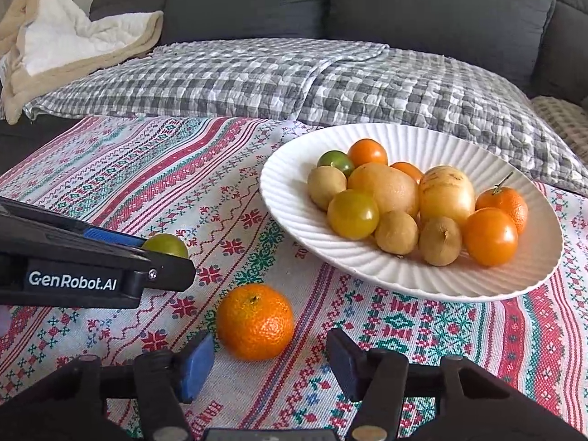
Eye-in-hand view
**Is the width of the orange at (255, 319) smaller than 19 millimetres? Format: JSON**
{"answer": false}

**In this photo, which way must the orange at (255, 319) travel vertically to reach the patterned cloth at (182, 176): up or down? Format: JSON**
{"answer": "up"}

**Judging by the image, which way, down or up, should the patterned cloth at (182, 176) go to reach the white ribbed plate at (464, 280)? Format: JSON**
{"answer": "down"}

**How does the patterned cloth at (182, 176) compare with the white ribbed plate at (464, 280) in distance from the camera? Answer closer or farther. Format: JSON**
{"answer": "farther"}

**Determine if the white ribbed plate at (464, 280) sits right or left of the orange at (255, 319) in the picture. Format: JSON**
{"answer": "right"}

**From the camera's view, to reach the white ribbed plate at (464, 280), which way must the patterned cloth at (182, 176) travel horizontally? Format: JSON**
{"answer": "right"}

**In comparison to the patterned cloth at (182, 176), how is the orange at (255, 319) placed relative to the camera: farther or closer? Format: JSON**
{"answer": "closer"}

